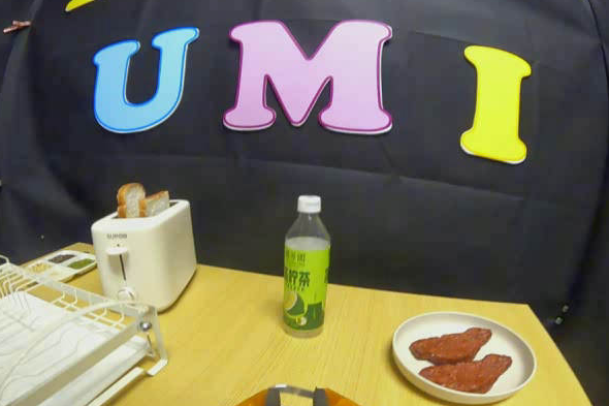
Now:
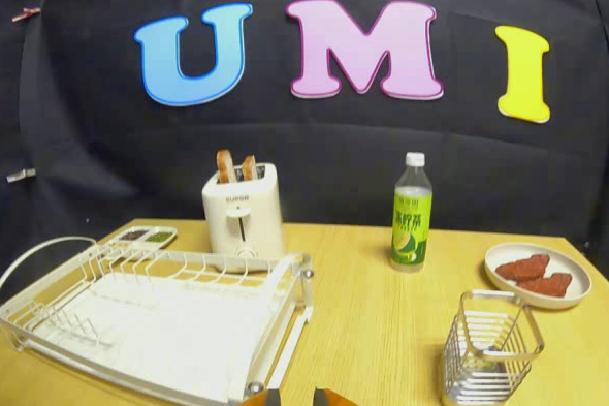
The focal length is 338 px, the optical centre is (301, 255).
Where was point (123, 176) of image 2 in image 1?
[74, 197]
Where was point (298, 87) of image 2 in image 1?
[231, 118]
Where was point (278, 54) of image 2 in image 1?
[219, 80]
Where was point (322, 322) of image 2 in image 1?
[165, 379]
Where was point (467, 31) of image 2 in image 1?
[428, 53]
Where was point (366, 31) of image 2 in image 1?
[310, 55]
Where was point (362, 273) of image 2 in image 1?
[246, 332]
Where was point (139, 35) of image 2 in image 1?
[97, 58]
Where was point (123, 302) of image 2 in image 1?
[18, 323]
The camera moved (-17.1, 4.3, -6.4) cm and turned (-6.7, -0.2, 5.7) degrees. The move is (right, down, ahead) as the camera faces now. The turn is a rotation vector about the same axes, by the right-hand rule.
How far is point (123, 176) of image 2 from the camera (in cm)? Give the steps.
Same point in image 1: (74, 197)
Lens distortion: too large to triangulate
Depth ≈ 84.1 cm
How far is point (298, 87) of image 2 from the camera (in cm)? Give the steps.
Same point in image 1: (231, 118)
Lens distortion: too large to triangulate
Depth ≈ 66.6 cm
